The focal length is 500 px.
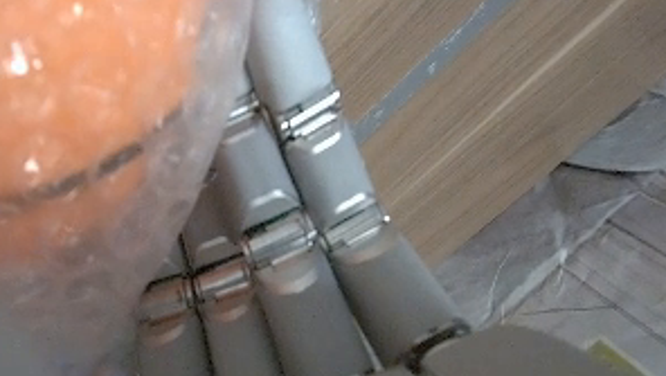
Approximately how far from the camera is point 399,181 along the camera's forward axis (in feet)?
1.034

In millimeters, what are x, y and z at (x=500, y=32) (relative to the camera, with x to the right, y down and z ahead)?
(75, -65, 288)

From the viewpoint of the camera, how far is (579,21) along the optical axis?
326 millimetres

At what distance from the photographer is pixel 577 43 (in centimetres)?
34.0

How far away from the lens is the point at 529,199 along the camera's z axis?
44.8 cm

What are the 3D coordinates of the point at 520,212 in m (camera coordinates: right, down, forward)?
(0.142, 0.023, 0.457)

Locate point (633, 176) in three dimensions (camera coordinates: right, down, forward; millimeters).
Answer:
(253, -1, 538)

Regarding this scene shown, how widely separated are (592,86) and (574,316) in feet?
0.625

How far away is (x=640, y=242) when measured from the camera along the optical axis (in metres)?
0.500

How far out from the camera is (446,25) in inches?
10.20

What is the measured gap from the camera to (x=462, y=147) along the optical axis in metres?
0.336

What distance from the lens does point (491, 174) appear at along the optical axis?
15.02 inches

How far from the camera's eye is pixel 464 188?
1.216 feet
